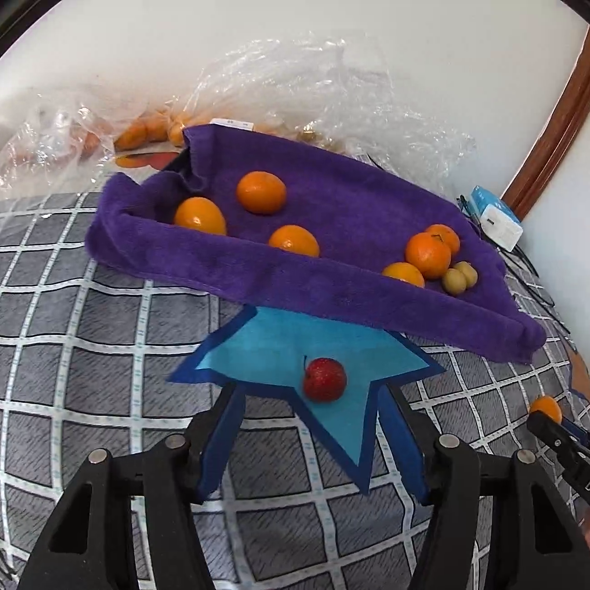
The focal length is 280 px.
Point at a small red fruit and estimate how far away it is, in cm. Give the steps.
Pixel: (324, 379)
Edges: (324, 357), (324, 402)
Size in the image = 402 - 357 = 45 px
True size: about 2.3 cm
Depth = focal length * true size / size in the image = 280 * 2.3 / 45 = 14.3 cm
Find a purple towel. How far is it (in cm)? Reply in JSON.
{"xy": [339, 291], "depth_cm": 16.1}
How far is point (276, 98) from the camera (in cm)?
28.9
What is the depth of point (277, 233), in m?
0.171
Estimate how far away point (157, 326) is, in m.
0.135
